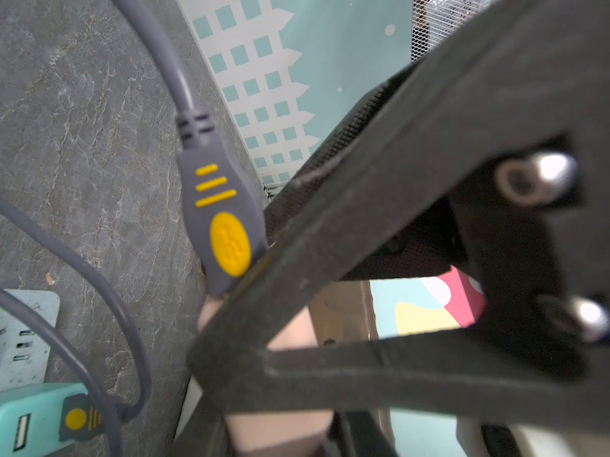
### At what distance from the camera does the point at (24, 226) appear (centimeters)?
Approximately 15.4 centimeters.

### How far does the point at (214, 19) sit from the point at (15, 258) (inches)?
~18.8 inches

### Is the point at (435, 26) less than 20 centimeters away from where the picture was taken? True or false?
false

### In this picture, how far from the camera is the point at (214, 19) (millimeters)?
The point at (214, 19) sits about 444 millimeters away.

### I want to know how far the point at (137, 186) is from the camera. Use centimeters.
About 25.7 centimeters from the camera.

